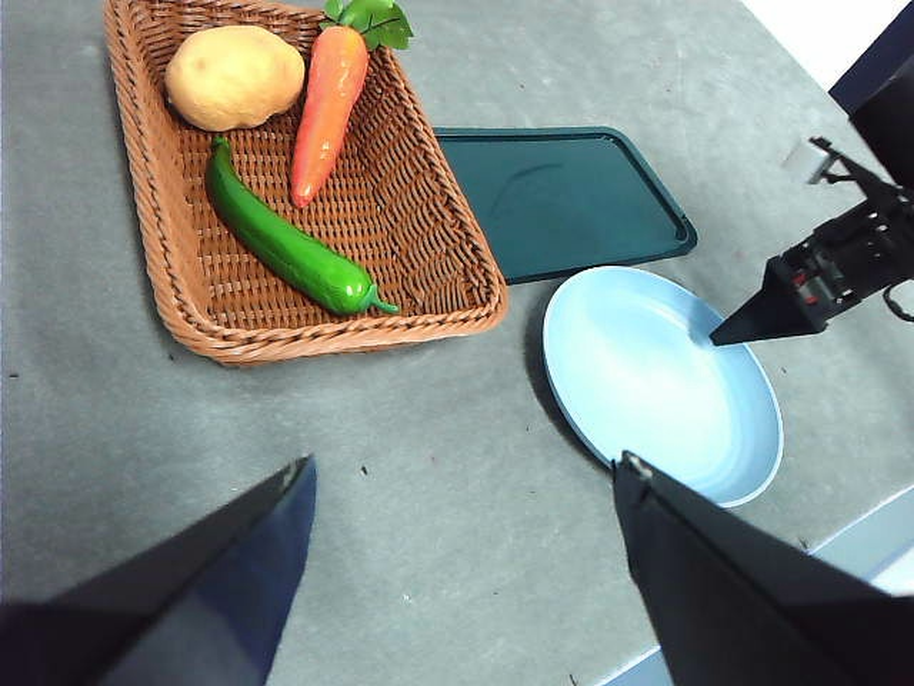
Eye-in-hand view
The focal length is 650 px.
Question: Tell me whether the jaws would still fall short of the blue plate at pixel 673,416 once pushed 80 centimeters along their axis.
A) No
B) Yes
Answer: A

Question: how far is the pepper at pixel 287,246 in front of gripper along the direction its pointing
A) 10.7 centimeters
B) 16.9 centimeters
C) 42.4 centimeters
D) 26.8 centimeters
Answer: D

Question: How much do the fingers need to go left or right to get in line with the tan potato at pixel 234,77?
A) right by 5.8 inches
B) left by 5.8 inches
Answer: B

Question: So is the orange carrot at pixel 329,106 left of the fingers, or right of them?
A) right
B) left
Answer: B

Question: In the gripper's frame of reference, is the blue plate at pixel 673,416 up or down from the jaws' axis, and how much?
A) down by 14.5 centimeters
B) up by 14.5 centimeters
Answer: A

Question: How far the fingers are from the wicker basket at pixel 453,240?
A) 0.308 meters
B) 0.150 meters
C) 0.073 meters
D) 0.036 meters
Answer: A

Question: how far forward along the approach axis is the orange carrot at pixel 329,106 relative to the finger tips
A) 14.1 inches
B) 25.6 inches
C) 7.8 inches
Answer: A

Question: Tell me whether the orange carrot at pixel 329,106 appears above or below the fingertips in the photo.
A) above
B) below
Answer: A

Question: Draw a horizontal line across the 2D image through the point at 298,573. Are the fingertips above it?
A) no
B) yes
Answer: B

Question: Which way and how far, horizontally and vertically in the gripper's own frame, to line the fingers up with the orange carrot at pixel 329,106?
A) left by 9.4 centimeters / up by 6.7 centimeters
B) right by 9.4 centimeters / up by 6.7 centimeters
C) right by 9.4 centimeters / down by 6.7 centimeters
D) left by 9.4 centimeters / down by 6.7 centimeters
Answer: A

